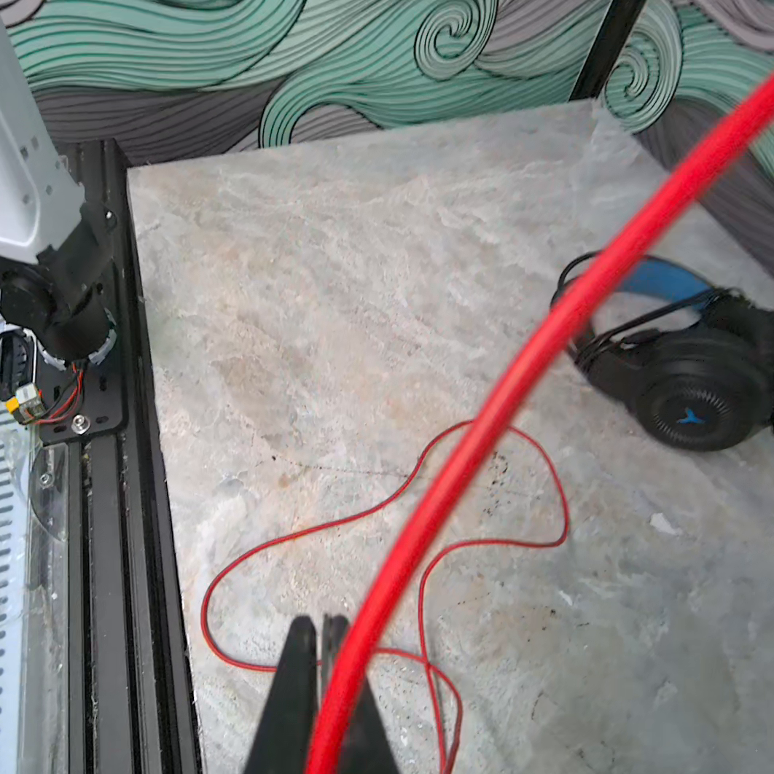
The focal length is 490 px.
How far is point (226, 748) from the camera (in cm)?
32.6
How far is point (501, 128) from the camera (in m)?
0.717
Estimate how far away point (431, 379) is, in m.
0.486
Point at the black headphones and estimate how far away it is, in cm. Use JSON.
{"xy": [713, 380], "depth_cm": 39.0}
